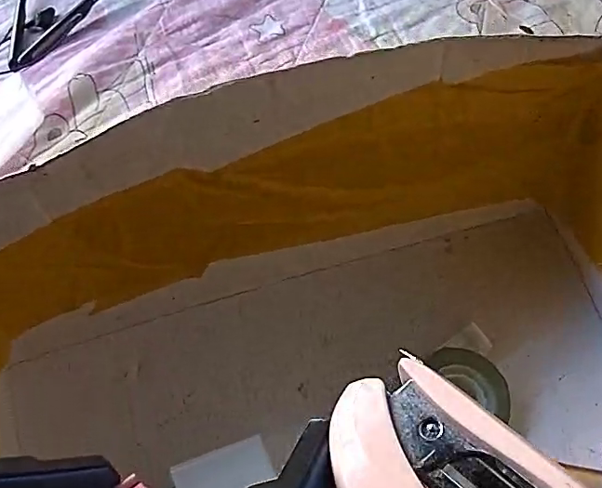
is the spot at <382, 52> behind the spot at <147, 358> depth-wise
Nope
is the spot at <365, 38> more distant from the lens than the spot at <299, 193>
Yep
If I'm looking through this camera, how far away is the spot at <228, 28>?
That's 39 cm.
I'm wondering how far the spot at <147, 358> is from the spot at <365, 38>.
Straight line: 24 cm.
